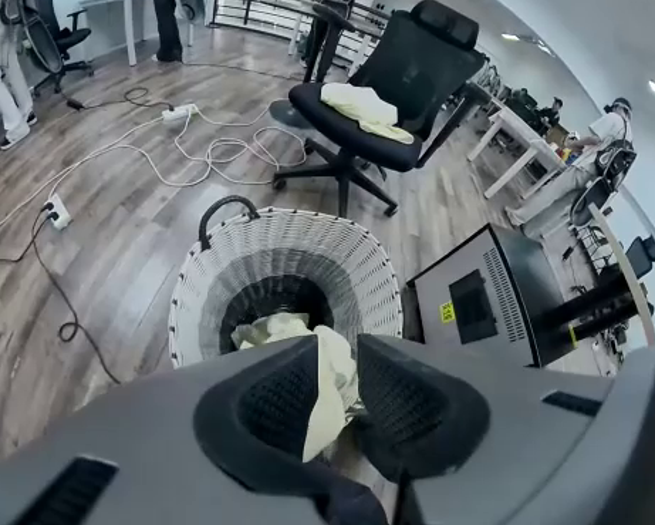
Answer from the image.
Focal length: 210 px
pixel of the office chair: column 401, row 61
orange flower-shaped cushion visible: No.
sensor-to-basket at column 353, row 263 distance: 1.9 feet.
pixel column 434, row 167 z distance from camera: 6.0 feet.
